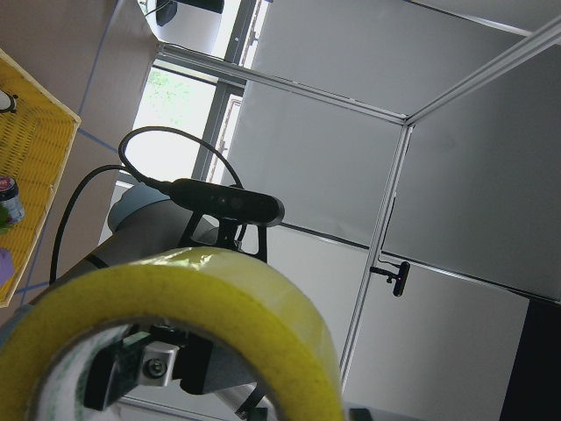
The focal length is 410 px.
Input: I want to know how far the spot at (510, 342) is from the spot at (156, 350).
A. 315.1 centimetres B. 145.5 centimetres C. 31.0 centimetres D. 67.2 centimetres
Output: A.
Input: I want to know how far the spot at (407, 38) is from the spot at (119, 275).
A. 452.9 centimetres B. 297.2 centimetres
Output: B.
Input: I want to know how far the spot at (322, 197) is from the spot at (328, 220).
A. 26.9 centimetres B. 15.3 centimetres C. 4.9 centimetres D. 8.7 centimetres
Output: B.
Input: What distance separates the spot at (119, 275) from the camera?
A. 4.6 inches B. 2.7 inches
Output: A.
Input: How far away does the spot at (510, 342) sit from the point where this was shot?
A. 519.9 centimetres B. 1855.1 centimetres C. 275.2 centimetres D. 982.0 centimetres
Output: C.
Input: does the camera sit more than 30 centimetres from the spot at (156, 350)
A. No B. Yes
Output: A.
